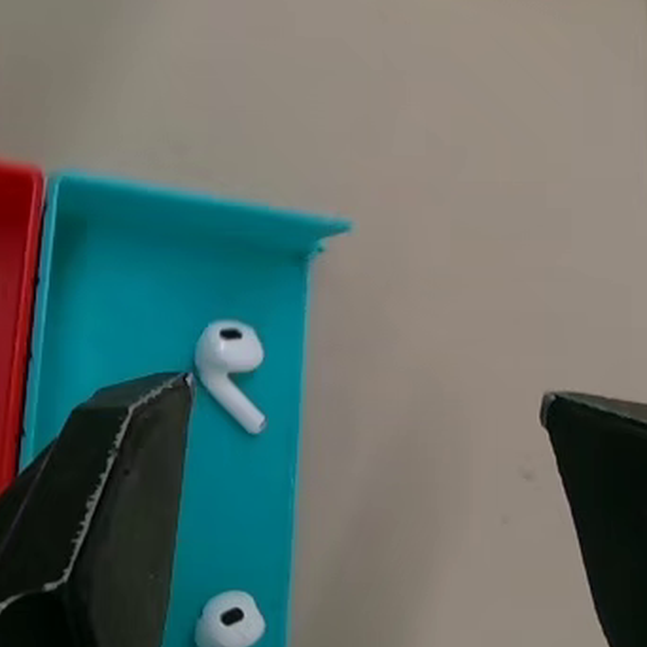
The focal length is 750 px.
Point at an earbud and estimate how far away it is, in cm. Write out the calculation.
Position in the image: (229, 627)
Edge pixels: (198, 646), (258, 641)
Span in the image = sqrt((258 - 198)**2 + (646 - 641)**2) = 60 px
Actual span ~ 1.5 cm
Distance = focal length * actual span / span in the image = 750 * 1.5 / 60 = 18.8 cm
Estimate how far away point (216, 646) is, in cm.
18.0
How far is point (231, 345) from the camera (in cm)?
19.2
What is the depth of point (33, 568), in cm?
6.1
